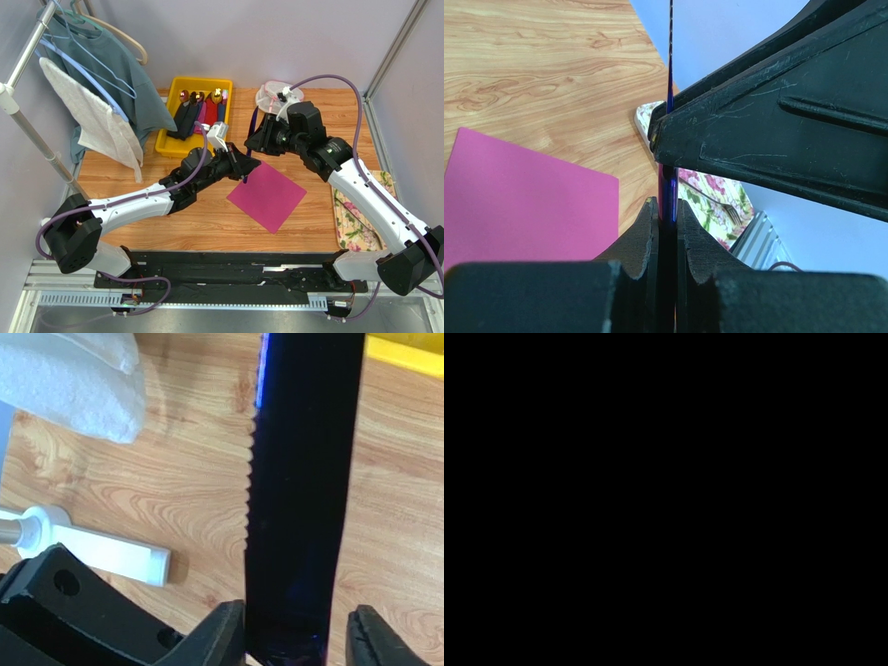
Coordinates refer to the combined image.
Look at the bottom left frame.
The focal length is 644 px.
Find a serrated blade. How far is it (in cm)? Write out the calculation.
Pixel: (310, 458)
Endpoints: (251, 453), (350, 464)
Size in pixels = sqrt((350 - 251)^2 + (464 - 453)^2) = 100 px
Real size: about 1.9 cm
Distance from the camera = focal length * real size / size in pixels = 644 * 1.9 / 100 = 12.2 cm
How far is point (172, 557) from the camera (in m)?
0.55
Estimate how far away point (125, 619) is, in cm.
17.5
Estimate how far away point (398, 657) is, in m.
0.11
